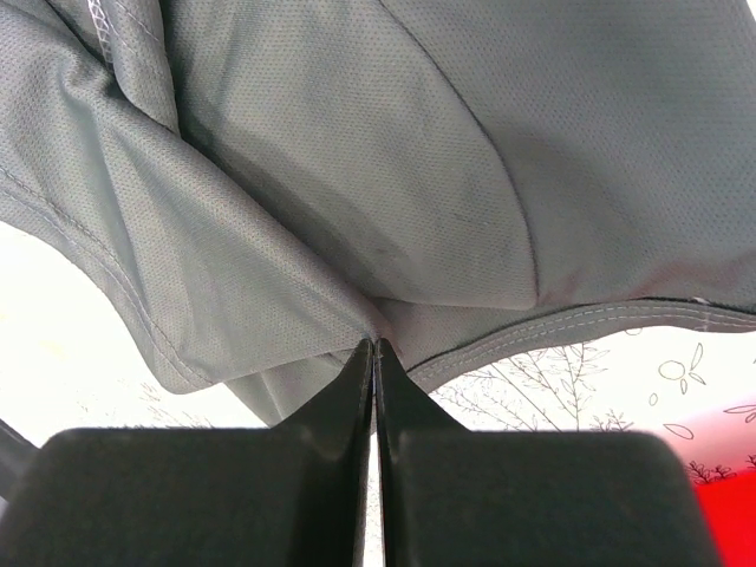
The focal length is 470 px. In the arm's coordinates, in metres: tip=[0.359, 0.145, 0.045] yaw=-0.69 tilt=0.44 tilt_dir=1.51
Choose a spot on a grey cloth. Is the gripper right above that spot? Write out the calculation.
Grey cloth: pixel (476, 182)
Spot straight below the gripper: (388, 318)
Gap right in the picture ≈ 0.026 m
Gap up in the picture ≈ 0.050 m
Picture right, in the arm's axes = (cos(yaw), sin(yaw)) = (cos(-0.69), sin(-0.69)) = (0.771, -0.637)
Picture up, in the arm's axes = (-sin(yaw), cos(yaw)) = (0.637, 0.771)
Move = gap right · picture right + gap up · picture up = 0.026 · (0.771, -0.637) + 0.050 · (0.637, 0.771) = (0.052, 0.022) m
Target = tip + move = (0.359, 0.145) + (0.052, 0.022) = (0.411, 0.167) m
Length of the move = √(0.052² + 0.022²) = 0.056 m
Lined up (within 0.02 m)? 0.056 ≥ 0.02, so no
